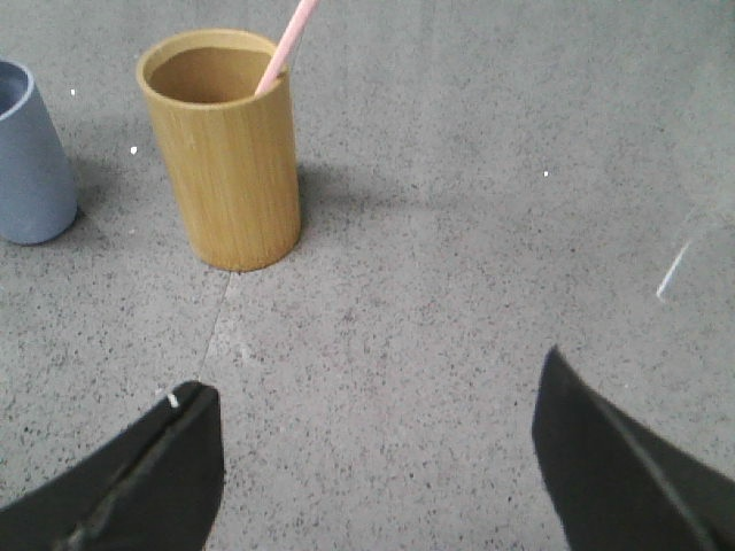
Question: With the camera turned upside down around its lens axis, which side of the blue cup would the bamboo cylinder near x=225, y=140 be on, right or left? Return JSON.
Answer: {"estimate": "left"}

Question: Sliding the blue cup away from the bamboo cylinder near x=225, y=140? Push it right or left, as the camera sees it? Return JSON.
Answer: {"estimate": "left"}

